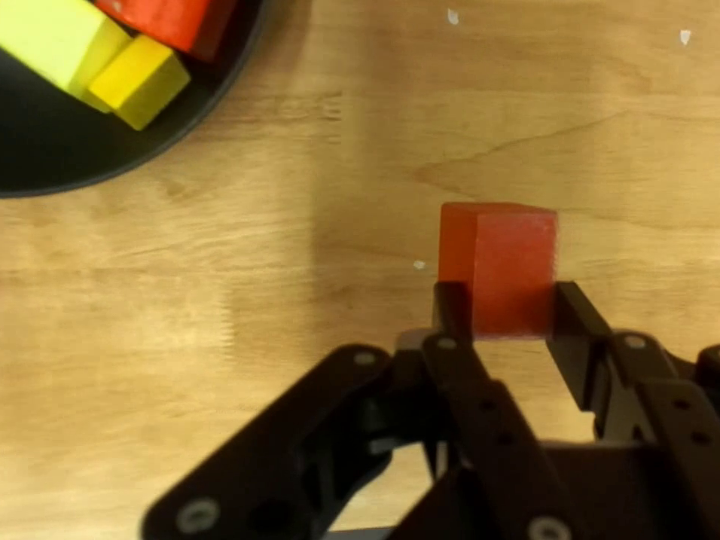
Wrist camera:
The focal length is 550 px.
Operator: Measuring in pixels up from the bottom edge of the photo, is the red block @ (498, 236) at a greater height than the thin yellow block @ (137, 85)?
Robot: no
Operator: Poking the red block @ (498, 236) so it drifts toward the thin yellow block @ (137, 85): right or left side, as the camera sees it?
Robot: right
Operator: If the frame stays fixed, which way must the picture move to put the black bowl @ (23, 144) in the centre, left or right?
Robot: right
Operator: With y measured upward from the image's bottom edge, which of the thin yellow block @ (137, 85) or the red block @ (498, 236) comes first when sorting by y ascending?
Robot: the red block
